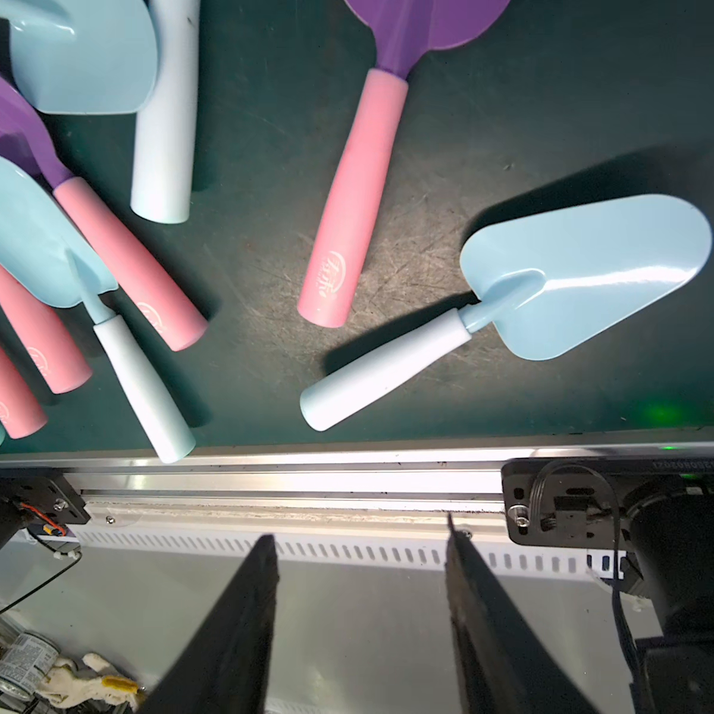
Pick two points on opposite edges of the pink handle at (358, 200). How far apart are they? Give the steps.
Real span ≈ 2.2 cm
Edge pixels: (329, 191), (378, 206)
Span in the image = √((378 − 329)² + (206 − 191)²) = 51 px
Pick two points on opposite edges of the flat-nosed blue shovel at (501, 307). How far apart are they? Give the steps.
Real span ≈ 6.4 cm
Edge pixels: (478, 231), (517, 356)
Span in the image = √((517 − 478)² + (356 − 231)²) = 131 px
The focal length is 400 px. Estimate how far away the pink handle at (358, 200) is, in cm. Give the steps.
Distance = focal length × real span / span in the image = 400 × 2.2 / 51 = 17.3 cm
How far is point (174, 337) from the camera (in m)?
0.23
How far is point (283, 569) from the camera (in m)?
0.38
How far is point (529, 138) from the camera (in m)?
0.17
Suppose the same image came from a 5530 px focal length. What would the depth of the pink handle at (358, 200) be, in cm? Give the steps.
Distance = focal length × real span / span in the image = 5530 × 2.2 / 51 = 238.5 cm
